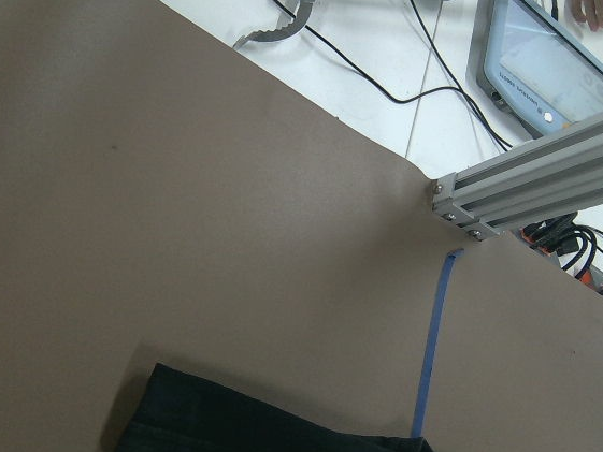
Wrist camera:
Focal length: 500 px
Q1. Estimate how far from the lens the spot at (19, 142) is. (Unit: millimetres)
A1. approximately 281 mm

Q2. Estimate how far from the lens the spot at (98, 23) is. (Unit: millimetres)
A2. approximately 323 mm

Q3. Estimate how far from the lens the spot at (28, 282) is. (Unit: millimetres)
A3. approximately 267 mm

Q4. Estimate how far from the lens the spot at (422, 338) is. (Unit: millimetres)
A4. approximately 400 mm

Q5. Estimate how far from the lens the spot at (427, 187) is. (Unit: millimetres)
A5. approximately 438 mm

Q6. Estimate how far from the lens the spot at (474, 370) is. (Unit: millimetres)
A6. approximately 421 mm

